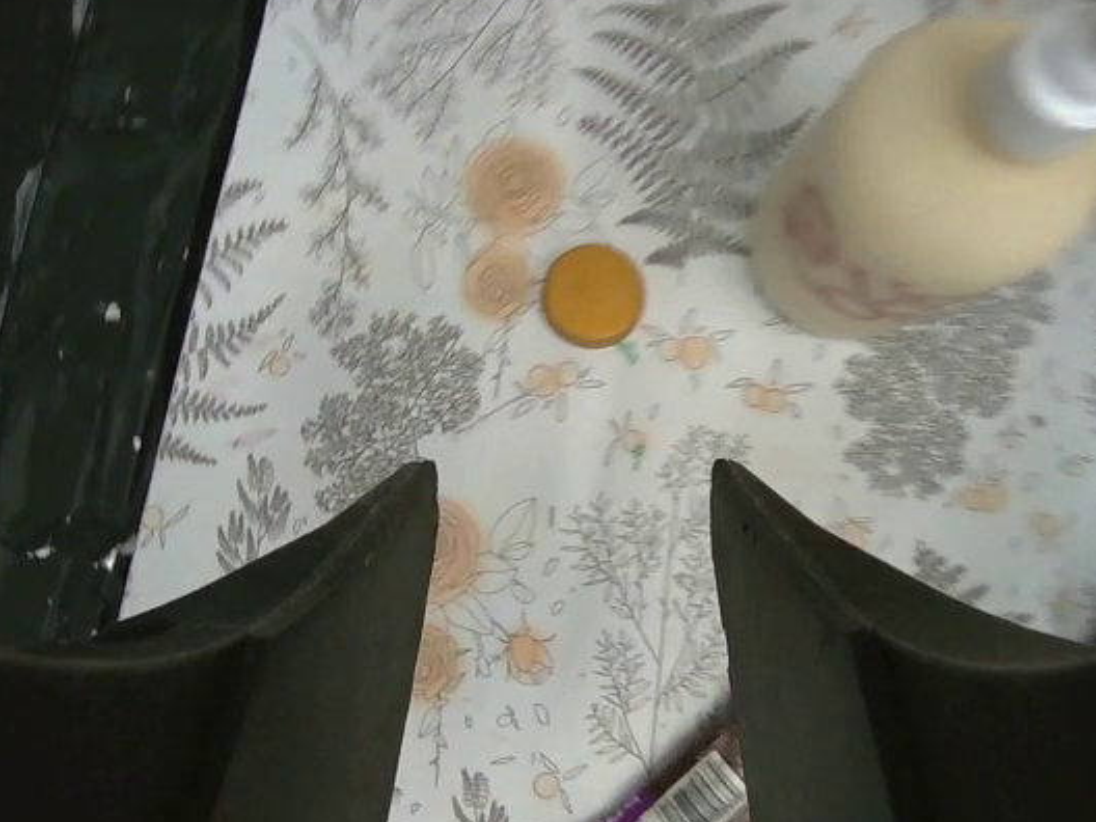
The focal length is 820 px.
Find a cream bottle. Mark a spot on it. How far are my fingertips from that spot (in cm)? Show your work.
Where the fingertips would meet: pixel (572, 481), depth ≈ 14.9 cm
Cream bottle: pixel (960, 160), depth ≈ 20.7 cm
Forward = object depth - fingertip depth = 20.7 - 14.9 = 5.8 cm
Right of the fingertips ≈ 9.8 cm
Down from the fingertips ≈ -7.4 cm
Total distance = sqrt(forward^2 + right^2 + down^2) = sqrt(5.8^2 + 9.8^2 + (-7.4)^2) = 13.6 cm
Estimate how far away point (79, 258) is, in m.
0.318
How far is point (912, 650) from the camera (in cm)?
6.5
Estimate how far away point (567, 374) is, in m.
0.320
